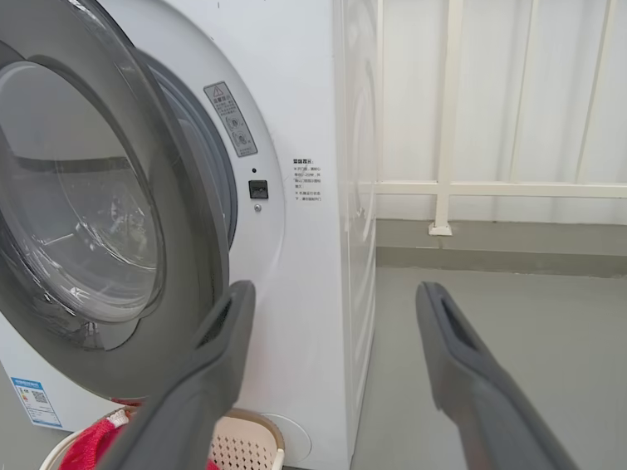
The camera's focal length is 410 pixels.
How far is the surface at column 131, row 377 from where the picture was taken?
49.3 centimeters.

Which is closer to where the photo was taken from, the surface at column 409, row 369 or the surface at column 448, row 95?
The surface at column 409, row 369.

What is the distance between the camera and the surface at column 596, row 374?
81.9 centimeters.

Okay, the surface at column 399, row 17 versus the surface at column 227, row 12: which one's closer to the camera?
The surface at column 227, row 12.

